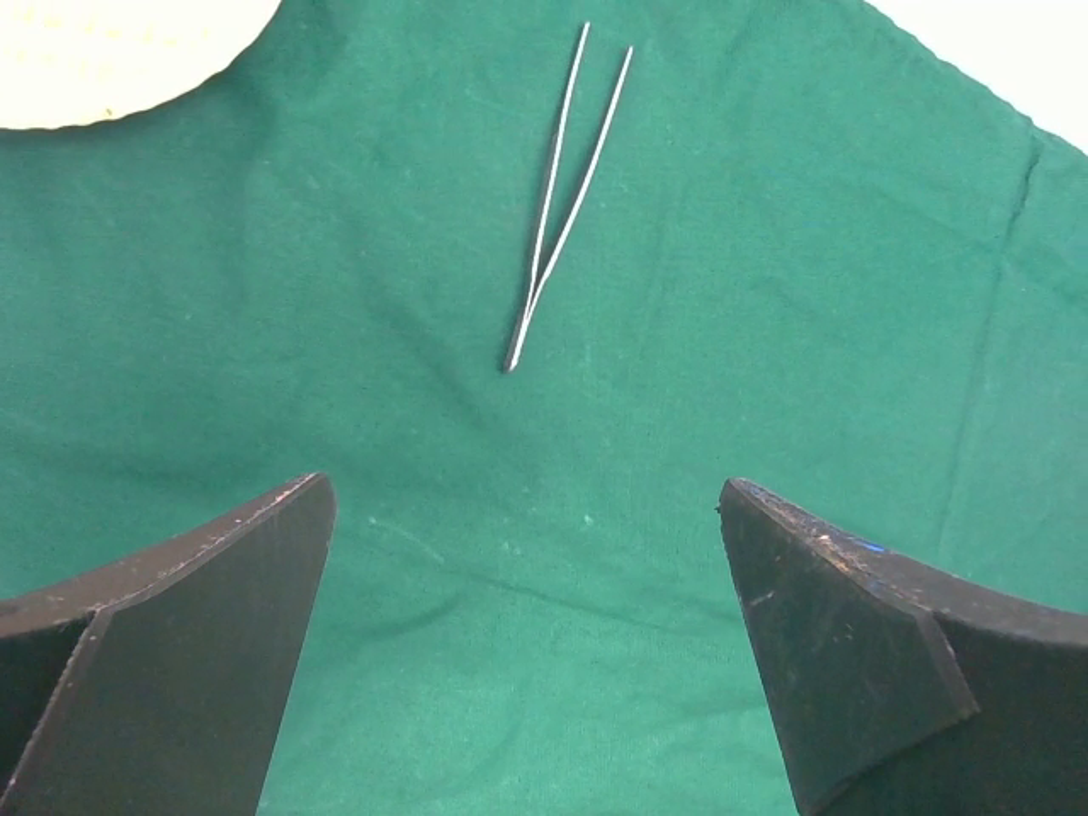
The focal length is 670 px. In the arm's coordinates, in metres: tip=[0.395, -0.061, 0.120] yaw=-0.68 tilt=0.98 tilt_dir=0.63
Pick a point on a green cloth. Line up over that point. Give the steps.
Green cloth: at (818, 293)
Where the gripper would land: (431, 476)
Gap right in the picture ≈ 0.171 m
Gap up in the picture ≈ 0.080 m
Picture right, in the arm's axes = (cos(yaw), sin(yaw)) = (cos(-0.68), sin(-0.68)) = (0.778, -0.629)
Picture up, in the arm's axes = (-sin(yaw), cos(yaw)) = (0.629, 0.778)
Move = gap right × picture right + gap up × picture up = 0.171 × (0.778, -0.629) + 0.080 × (0.629, 0.778) = (0.183, -0.045) m
Target = tip + move = (0.395, -0.061) + (0.183, -0.045) = (0.578, -0.106) m
Distance to move = √(0.183² + (-0.045)²) = 0.188 m
Lined up already (within 0.02 m)? 0.188 ≥ 0.02, so no
